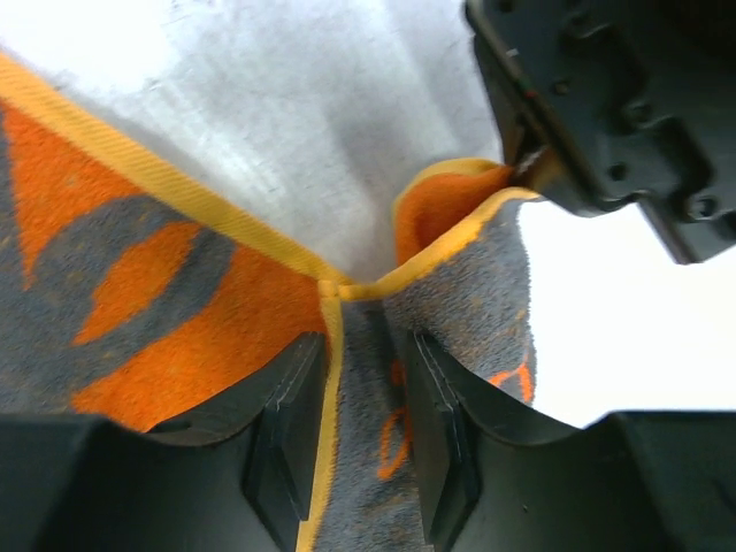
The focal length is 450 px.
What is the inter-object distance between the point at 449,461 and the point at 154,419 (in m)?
0.126

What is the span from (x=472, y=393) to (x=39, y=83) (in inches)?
5.51

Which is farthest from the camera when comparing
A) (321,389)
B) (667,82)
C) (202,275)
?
(202,275)

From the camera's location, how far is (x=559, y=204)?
12.7 centimetres

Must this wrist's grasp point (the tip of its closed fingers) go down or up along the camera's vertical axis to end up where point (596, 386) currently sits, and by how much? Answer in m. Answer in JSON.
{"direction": "down", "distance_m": 0.047}

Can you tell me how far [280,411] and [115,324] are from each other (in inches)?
3.57

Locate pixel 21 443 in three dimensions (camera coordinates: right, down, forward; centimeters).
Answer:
(-2.4, 1.2, 3.1)

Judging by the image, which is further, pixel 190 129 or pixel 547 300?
pixel 547 300

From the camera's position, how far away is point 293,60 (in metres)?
0.157

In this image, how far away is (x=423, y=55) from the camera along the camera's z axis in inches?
6.96

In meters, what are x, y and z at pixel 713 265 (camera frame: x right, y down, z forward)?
(0.224, -0.006, 0.288)

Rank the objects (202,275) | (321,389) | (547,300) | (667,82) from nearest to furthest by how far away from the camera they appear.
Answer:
(667,82) < (321,389) < (202,275) < (547,300)

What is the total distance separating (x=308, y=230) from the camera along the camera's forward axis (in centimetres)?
17.3

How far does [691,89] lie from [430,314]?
0.089 m

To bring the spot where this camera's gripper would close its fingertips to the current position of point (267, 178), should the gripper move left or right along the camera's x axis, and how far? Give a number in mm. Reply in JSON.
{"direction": "left", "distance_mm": 32}

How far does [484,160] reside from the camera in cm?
18.0

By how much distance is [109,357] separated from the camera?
0.144 metres

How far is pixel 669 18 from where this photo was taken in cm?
7.9

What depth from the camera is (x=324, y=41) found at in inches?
6.32

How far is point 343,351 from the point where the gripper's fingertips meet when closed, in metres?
0.011

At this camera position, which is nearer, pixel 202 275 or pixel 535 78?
pixel 535 78

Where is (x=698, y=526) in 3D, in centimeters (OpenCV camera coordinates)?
(2.0, 1.5, 2.7)

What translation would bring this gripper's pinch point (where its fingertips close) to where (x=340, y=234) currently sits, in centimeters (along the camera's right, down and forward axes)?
(-0.7, -3.5, 2.9)

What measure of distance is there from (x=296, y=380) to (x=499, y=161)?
0.488ft

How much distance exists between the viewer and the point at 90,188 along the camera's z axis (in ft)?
0.422

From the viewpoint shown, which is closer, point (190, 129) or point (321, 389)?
point (321, 389)

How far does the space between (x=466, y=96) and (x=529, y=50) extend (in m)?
0.103
